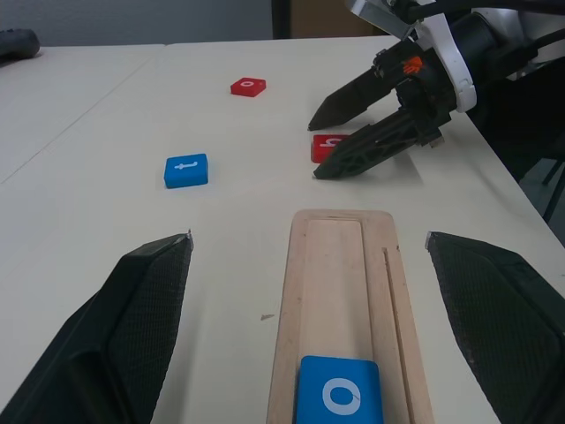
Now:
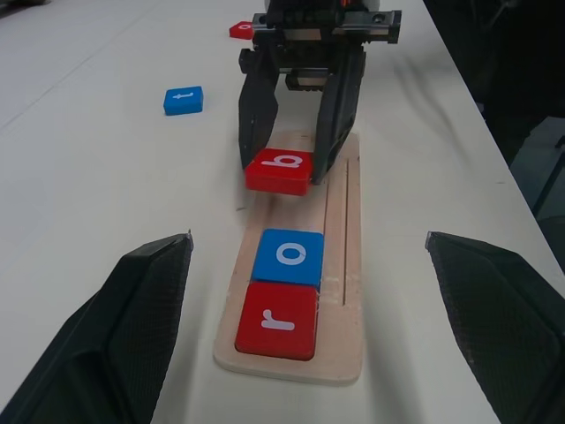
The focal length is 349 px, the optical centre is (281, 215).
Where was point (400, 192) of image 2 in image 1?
hidden
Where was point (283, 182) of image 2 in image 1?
moved
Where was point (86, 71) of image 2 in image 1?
[79, 134]
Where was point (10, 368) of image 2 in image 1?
out of view
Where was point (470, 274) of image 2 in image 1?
on the gripper
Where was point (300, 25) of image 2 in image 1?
moved
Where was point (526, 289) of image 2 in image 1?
on the gripper
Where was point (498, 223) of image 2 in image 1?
hidden
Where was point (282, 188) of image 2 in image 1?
moved
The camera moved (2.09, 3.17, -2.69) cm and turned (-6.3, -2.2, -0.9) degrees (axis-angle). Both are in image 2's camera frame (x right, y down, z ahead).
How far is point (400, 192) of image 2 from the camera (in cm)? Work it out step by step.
Same point in image 1: hidden, so can't triangulate
Depth ~ 20.4 cm
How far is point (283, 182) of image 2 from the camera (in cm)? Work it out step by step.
Same point in image 1: it moved, so can't triangulate
Depth ~ 16.2 cm
